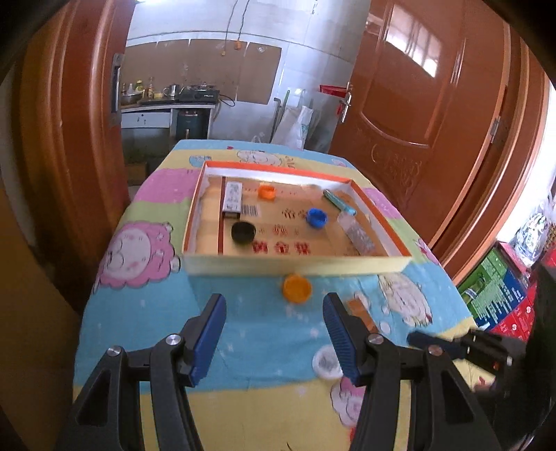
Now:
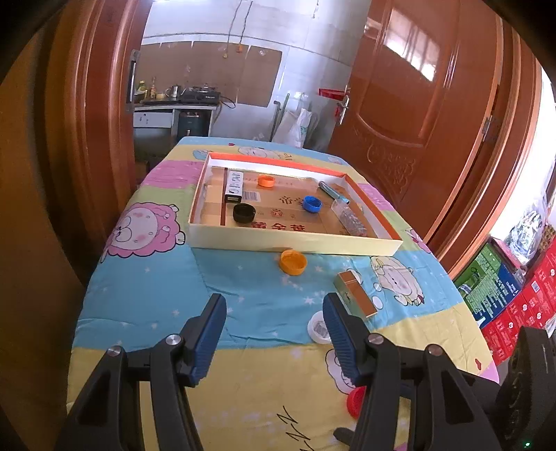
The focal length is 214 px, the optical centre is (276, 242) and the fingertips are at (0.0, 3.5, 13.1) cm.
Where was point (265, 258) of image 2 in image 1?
[268, 285]
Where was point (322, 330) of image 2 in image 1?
[328, 364]
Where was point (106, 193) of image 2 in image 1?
[94, 210]
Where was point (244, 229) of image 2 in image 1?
[244, 252]
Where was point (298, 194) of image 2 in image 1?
[302, 206]
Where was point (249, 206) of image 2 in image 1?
[249, 224]
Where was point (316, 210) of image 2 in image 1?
[321, 224]
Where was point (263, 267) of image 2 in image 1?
[266, 295]
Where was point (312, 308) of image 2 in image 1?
[318, 341]
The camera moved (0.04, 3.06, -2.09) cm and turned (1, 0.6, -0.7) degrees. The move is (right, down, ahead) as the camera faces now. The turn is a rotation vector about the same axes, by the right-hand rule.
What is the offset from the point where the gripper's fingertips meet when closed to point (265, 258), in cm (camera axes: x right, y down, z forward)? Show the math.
Match in image 1: (268, 285)
Lens distortion: small
Without the rotation = (268, 285) rotated by (-1, -0.6, 0.7) degrees = (265, 289)
Disparity in y = 289 − 258 = 31 px
Pixels from centre = 289 − 242 = 47 px
Depth = (focal length × move down − pixels from centre × move ahead) ÷ disparity = (214 × 3.06 − 47 × (-2.09)) ÷ 31 = (654.84 − (-98.23)) ÷ 31 = 753.07 ÷ 31 = 24.3 cm
Right of the camera = (x − centre x) × depth ÷ focal length = (265 − 276) × 24.3 ÷ 214 = -1.2 cm
Down from the camera = (y − centre y) × depth ÷ focal length = (258 − 242) × 24.3 ÷ 214 = 1.8 cm
From the fingertips = (right, down, depth) − fingertips = (-1.2, 1.8, 24.3) − (0.0, 3.5, 13.1) = (-1.2, -1.7, 11.2) cm
Is that point where the fingertips would close? no
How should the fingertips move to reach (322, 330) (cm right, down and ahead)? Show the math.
Match in image 1: (328, 364)
Lens distortion: too large to triangulate
Estimated depth ≈ 18.5 cm
Right of the camera ≈ 4.4 cm
Down from the camera ≈ 8.2 cm
From the fingertips = (right, down, depth) − fingertips = (4.4, 8.2, 18.5) − (0.0, 3.5, 13.1) = (4.4, 4.7, 5.4) cm
Is that point where the fingertips would close? no
